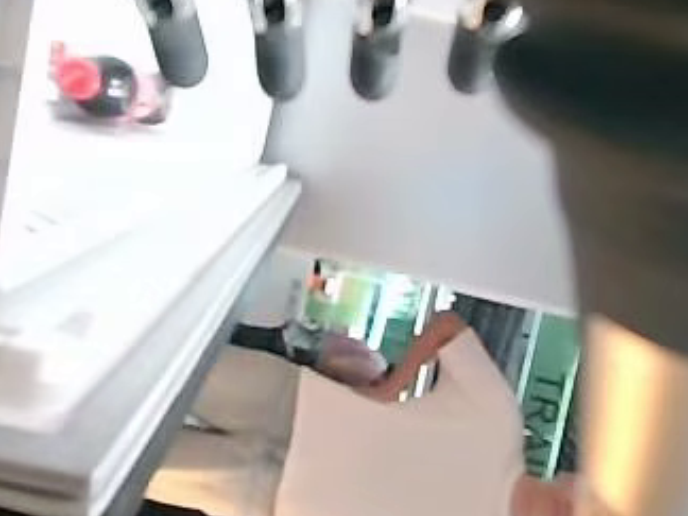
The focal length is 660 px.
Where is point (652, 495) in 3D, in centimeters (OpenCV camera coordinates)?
(4.2, 3.2, 8.9)

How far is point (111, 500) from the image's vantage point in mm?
197

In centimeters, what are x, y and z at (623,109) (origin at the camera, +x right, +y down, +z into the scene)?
(2.5, -1.3, 6.1)

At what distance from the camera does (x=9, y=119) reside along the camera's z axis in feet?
0.813

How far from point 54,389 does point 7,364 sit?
1.7 cm

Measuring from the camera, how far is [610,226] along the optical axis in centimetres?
6.9

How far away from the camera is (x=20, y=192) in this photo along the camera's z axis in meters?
0.254

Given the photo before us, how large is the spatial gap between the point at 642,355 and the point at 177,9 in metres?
0.127

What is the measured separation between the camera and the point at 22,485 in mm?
185

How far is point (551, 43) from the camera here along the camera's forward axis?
65 millimetres

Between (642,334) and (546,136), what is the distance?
2.6 cm

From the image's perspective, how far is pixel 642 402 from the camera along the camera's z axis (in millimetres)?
81

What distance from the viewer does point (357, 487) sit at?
1416mm

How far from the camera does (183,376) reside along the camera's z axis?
0.291 m

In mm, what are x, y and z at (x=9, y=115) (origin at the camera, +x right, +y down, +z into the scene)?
(-122, -52, 248)

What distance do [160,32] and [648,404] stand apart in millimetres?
134
